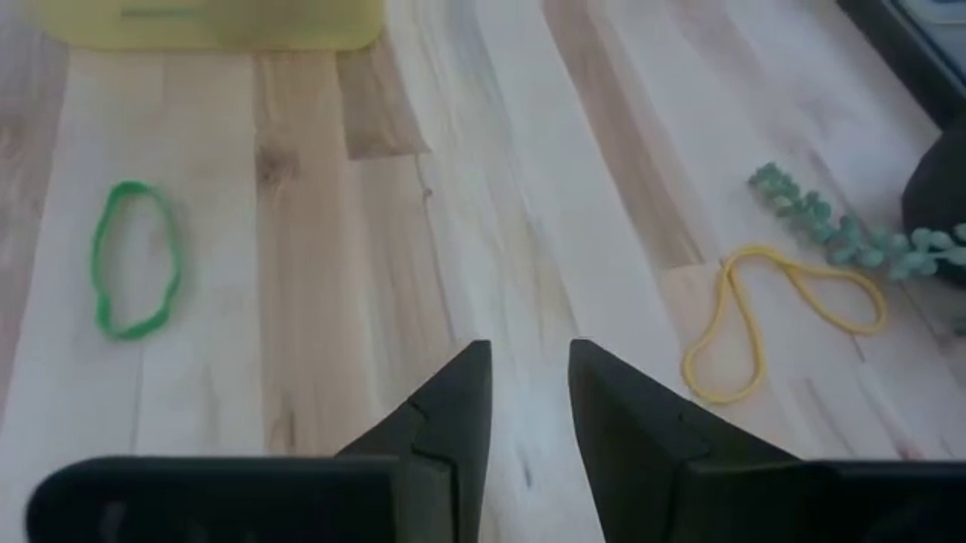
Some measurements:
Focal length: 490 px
Gripper needs to face the yellow translucent bin @ <276, 24>. What's the shift across and up/down (centimetres)? left 12.3, then up 8.9
How far away is the yellow strip @ <729, 284> from the hand's fingertips (centimetres)? Digits only. 16.6
remaining TCP advance to the yellow translucent bin @ <276, 24> (centimetres)? Digits only. 19.6
